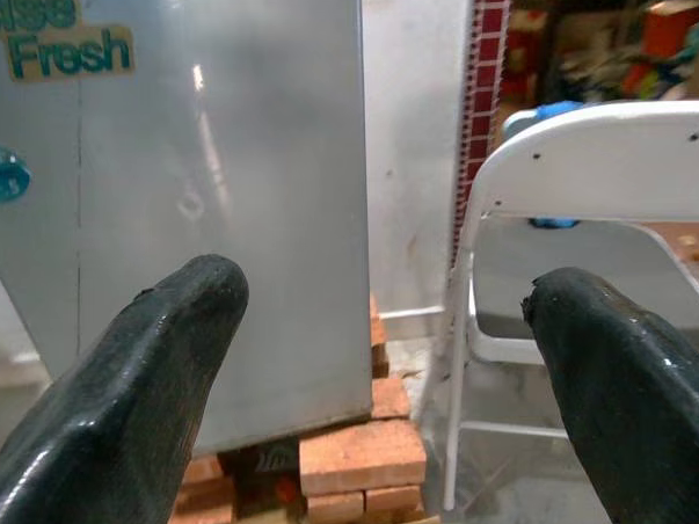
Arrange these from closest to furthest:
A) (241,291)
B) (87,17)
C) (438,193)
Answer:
(241,291), (87,17), (438,193)

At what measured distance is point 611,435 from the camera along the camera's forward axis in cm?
7.5

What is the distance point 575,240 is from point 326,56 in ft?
1.991

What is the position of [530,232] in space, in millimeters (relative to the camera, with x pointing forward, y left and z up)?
(897, -346, 56)

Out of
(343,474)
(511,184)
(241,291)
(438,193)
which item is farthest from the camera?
(438,193)

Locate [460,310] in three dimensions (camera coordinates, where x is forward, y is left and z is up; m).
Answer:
(0.717, -0.170, -0.075)

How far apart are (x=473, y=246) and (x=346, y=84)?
0.306 meters

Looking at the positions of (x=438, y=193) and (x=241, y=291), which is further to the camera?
(x=438, y=193)

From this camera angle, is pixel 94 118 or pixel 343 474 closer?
pixel 94 118

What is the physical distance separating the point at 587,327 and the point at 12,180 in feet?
1.858

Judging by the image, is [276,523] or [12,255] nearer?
[12,255]

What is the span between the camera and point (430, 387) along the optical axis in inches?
43.72

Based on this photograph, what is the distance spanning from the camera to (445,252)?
1.154 metres

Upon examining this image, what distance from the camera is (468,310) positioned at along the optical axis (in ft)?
2.410

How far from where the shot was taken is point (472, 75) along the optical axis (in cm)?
92.6

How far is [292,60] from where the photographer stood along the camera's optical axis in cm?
48.8

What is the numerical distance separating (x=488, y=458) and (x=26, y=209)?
0.900 metres

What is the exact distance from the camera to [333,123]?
1.743 ft

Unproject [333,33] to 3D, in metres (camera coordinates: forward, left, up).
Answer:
(0.486, 0.017, 0.239)

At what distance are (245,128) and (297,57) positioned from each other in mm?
93

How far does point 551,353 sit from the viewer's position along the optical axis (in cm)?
9.5

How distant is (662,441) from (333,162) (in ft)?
1.687

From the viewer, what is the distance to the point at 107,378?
2.39 inches
